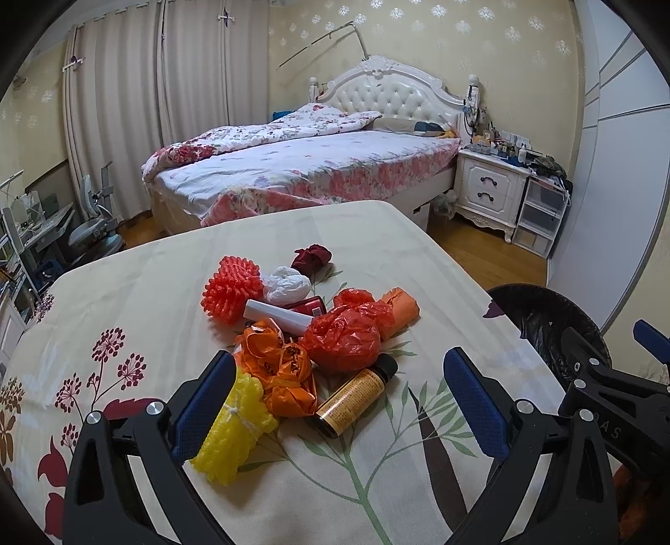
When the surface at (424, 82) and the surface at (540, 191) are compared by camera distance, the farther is the surface at (424, 82).
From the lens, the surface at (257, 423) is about 0.13 metres away.
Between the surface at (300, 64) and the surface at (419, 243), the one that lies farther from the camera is the surface at (300, 64).
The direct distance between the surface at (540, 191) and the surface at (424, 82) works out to 1.30 metres.
